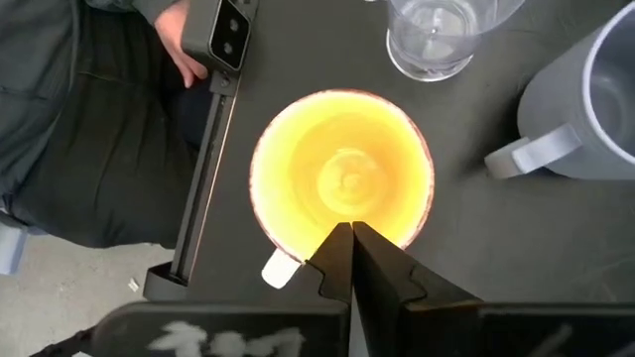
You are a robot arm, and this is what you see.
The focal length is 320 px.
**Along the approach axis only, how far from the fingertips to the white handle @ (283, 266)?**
4.9 centimeters

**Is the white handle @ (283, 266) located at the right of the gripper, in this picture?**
no

